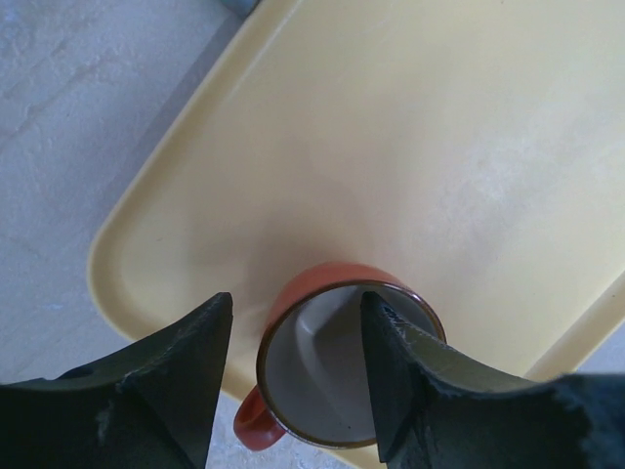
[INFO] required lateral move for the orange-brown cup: Left
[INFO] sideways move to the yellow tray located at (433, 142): Right by 2.3 inches
